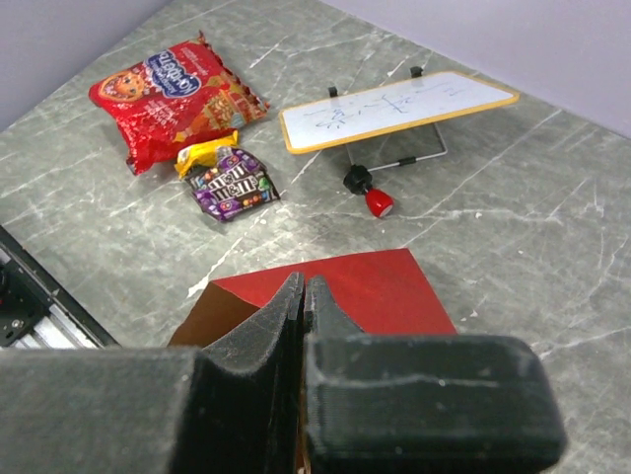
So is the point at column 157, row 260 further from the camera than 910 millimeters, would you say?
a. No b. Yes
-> a
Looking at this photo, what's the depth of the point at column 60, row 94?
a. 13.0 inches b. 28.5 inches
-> b
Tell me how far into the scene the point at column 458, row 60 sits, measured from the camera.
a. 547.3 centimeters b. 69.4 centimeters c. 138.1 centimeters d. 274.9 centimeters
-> b
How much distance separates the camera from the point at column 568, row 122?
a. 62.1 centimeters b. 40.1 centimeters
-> a
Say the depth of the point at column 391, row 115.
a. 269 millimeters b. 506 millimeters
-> b
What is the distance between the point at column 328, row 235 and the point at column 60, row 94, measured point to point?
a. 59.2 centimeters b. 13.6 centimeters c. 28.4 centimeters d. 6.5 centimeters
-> a
